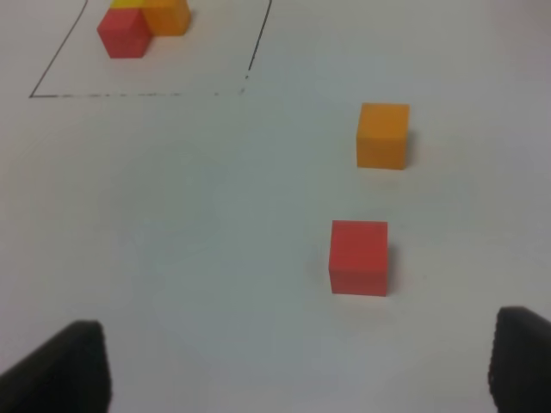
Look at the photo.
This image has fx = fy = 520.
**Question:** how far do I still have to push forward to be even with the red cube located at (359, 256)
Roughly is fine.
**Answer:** 22 cm in the pointing direction.

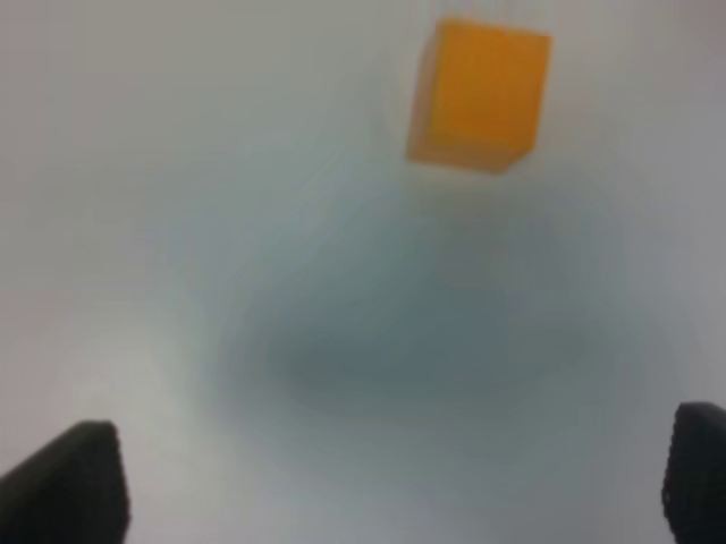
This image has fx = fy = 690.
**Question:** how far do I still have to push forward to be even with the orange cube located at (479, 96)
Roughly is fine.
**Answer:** 14 cm in the pointing direction.

